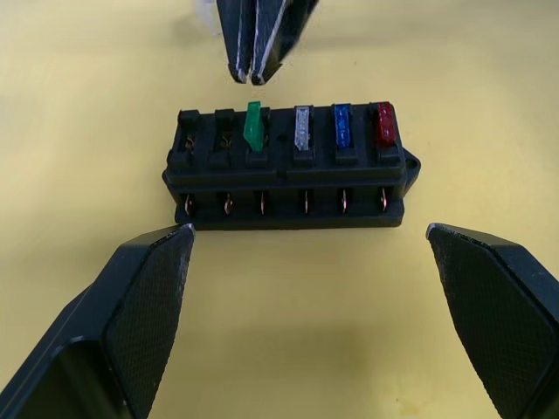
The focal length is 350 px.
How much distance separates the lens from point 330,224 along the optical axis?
0.14m

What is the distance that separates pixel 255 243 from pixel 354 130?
61mm

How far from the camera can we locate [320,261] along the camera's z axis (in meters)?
0.14

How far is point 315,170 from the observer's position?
127 mm

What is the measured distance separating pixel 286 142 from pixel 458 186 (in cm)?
7.7

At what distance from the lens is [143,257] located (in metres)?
0.07

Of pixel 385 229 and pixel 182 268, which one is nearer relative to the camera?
pixel 182 268

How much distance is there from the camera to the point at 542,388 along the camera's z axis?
0.198 feet

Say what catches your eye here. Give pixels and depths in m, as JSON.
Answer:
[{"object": "fuse box", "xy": [288, 171], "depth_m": 0.128}]

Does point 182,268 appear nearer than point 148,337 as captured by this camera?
No

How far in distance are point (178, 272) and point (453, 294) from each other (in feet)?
0.23

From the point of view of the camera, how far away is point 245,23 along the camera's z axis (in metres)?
0.09

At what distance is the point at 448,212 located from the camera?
141 millimetres

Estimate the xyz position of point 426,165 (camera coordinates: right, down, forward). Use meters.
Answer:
(0.067, -0.019, 0.155)

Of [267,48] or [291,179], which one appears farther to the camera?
[291,179]

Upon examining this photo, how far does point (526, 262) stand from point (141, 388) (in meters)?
0.08

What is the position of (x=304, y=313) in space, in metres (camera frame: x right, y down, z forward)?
(0.009, 0.038, 0.125)

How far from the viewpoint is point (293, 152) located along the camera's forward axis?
0.13 metres
